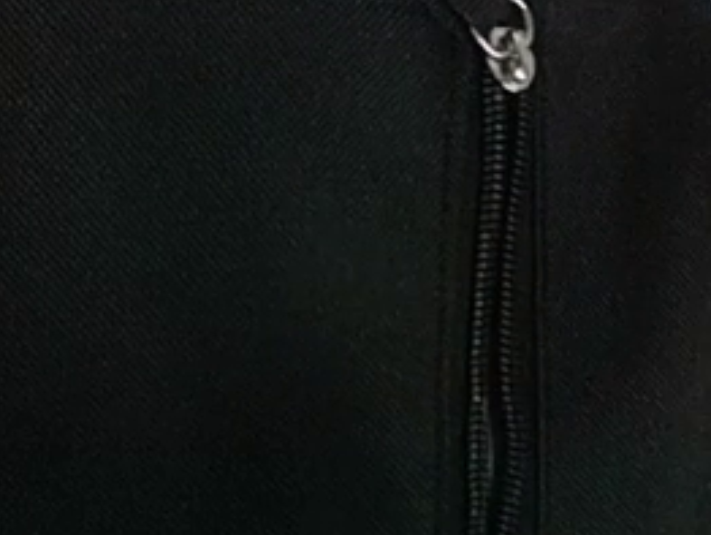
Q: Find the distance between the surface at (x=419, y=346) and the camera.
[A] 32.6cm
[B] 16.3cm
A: B
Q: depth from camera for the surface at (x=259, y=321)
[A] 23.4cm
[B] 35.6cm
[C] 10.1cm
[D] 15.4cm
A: D
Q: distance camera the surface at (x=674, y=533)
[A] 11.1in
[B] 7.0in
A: B
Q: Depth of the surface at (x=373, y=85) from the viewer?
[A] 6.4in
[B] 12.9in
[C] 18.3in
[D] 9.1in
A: A
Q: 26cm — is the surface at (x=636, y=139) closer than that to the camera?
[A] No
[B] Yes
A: B
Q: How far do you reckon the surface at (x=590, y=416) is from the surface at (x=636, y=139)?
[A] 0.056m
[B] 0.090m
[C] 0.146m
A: A
